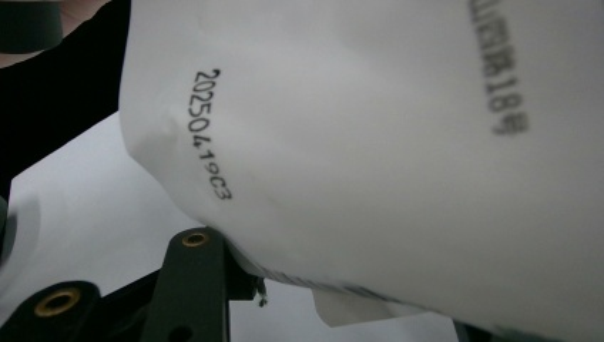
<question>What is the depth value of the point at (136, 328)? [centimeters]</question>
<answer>6.9 cm</answer>
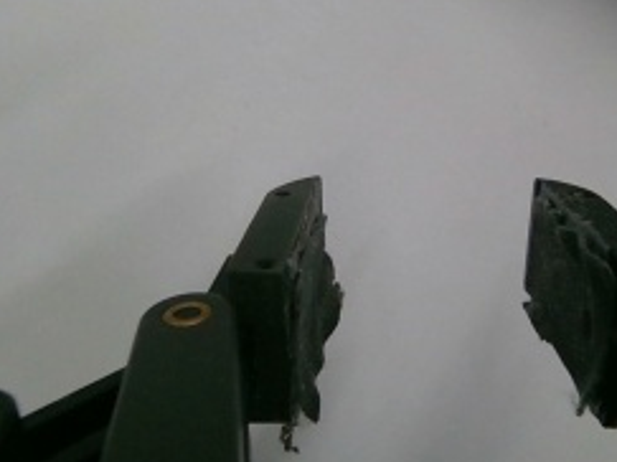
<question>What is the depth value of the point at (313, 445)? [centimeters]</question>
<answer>13.4 cm</answer>
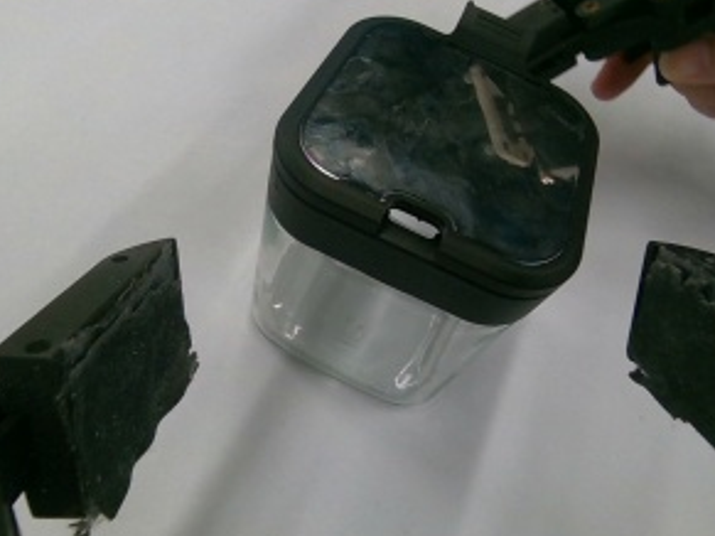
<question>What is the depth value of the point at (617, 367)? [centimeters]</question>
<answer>20.1 cm</answer>
